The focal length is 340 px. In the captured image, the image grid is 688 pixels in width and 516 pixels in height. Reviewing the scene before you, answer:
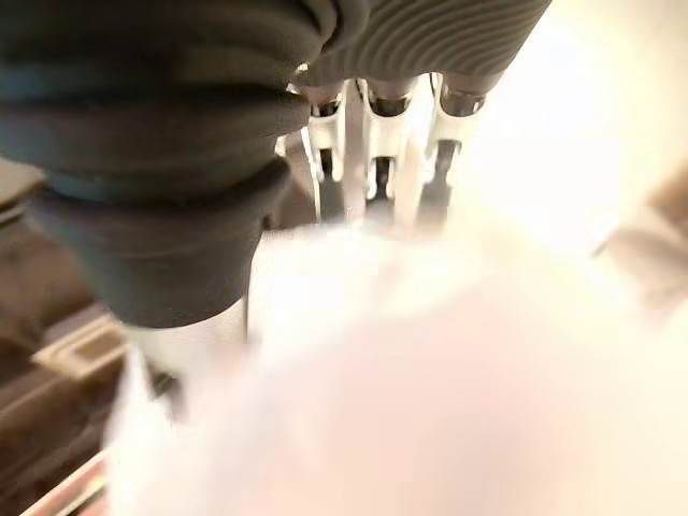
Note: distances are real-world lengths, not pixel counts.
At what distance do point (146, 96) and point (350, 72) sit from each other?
81mm

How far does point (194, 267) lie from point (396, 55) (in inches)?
3.24

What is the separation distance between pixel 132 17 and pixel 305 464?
15.2cm

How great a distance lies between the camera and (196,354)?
0.409 ft

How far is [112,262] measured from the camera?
79 mm

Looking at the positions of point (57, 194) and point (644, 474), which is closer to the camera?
point (57, 194)

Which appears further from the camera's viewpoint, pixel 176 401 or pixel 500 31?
pixel 176 401

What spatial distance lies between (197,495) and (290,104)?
0.500 feet

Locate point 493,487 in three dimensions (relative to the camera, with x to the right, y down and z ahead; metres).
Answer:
(0.069, 0.089, 0.141)

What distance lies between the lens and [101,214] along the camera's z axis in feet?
0.202

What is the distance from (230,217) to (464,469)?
143mm

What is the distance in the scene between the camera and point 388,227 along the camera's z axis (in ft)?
0.694

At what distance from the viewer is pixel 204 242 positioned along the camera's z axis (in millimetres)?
74

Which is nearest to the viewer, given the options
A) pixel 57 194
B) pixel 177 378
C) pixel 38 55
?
pixel 38 55

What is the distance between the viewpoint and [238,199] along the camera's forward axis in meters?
0.073

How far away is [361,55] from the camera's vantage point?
0.099 metres

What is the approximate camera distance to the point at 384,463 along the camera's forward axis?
14.4cm

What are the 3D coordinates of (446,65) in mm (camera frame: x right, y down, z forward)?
(33, -60, 96)

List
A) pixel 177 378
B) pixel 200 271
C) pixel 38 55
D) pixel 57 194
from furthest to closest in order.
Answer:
pixel 177 378 → pixel 200 271 → pixel 57 194 → pixel 38 55

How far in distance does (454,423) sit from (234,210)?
140 millimetres

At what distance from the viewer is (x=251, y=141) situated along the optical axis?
0.067m

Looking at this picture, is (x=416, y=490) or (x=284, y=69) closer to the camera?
(x=284, y=69)

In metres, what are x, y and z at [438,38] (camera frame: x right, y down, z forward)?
(0.029, -0.063, 0.089)
